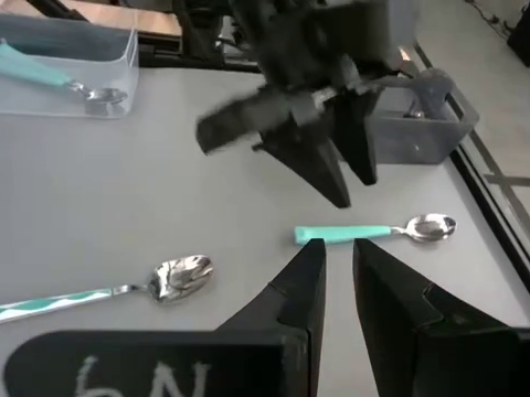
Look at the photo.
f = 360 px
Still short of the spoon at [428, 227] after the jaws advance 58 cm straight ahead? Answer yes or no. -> no
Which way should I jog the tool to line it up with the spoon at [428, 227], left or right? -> The spoon at [428, 227]? right.
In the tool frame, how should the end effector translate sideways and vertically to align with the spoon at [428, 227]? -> It's 12.1 cm to the right and 12.3 cm down.
